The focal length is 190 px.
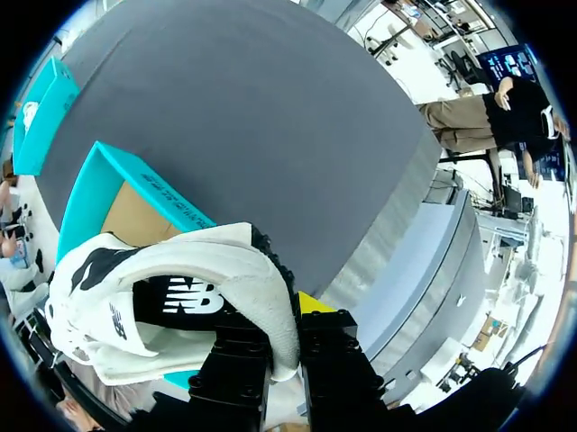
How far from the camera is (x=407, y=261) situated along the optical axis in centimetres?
70.8

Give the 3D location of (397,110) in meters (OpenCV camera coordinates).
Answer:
(0.318, -0.320, 0.416)

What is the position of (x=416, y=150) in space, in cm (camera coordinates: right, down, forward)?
(38.6, -20.9, 44.7)

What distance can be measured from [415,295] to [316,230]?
543 millimetres

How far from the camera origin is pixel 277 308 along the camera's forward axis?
78 mm

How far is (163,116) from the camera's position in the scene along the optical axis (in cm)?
28.1

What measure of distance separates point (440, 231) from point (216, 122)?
900 millimetres

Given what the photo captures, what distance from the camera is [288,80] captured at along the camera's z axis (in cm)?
33.4

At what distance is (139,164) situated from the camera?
0.247 m

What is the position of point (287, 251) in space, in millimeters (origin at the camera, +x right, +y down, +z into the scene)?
(0, 62, 377)

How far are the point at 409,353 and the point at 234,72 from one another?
4.019 ft

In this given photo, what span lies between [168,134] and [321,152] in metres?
0.314

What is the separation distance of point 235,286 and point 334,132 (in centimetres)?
39.1

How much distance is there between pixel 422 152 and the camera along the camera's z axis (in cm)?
45.6

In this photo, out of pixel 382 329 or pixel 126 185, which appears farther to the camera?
pixel 382 329

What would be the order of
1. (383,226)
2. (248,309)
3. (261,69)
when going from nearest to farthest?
(248,309) → (261,69) → (383,226)

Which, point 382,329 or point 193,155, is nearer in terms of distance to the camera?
point 193,155

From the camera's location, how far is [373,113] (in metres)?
0.395

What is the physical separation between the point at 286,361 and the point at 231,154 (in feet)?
1.099

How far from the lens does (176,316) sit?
9.8 cm

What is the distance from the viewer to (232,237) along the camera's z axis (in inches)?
5.30

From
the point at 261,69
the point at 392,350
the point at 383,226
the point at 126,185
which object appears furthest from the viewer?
the point at 392,350

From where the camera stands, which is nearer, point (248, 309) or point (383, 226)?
point (248, 309)
